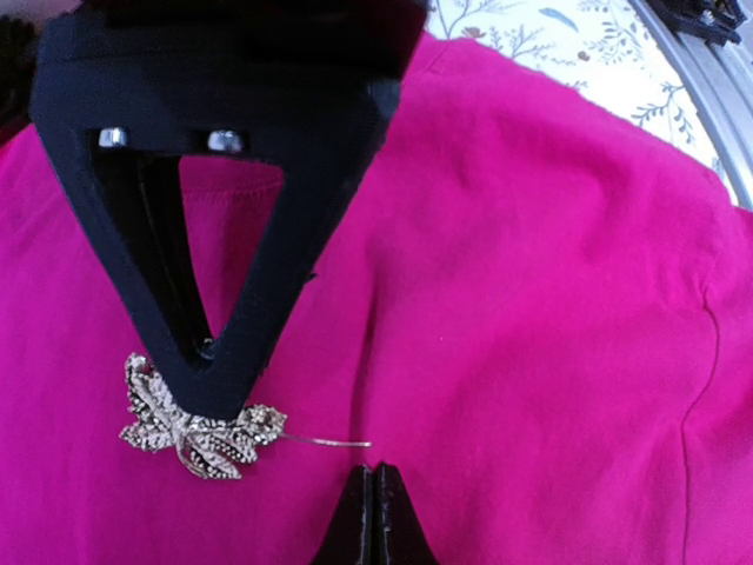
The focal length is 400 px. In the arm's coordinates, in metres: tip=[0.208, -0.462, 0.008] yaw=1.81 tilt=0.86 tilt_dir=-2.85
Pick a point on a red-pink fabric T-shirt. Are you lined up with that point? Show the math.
Red-pink fabric T-shirt: at (524, 317)
Going straight down, the gripper lands at: (374, 480)
Gap right in the picture: about 0.042 m
Gap up in the picture: about 0.043 m
Picture right, in the arm's axes = (cos(yaw), sin(yaw)) = (cos(1.81), sin(1.81)) = (-0.237, 0.972)
Picture up, in the arm's axes = (-sin(yaw), cos(yaw)) = (-0.972, -0.237)
Move = gap right * picture right + gap up * picture up = 0.042 * (-0.237, 0.972) + 0.043 * (-0.972, -0.237) = (-0.052, 0.031) m
Target = tip + move = (0.208, -0.462) + (-0.052, 0.031) = (0.156, -0.431) m
Distance to move = sqrt((-0.052)^2 + 0.031^2) = 0.061 m
Lined up (within 0.02 m)? 0.061 >= 0.02, so no
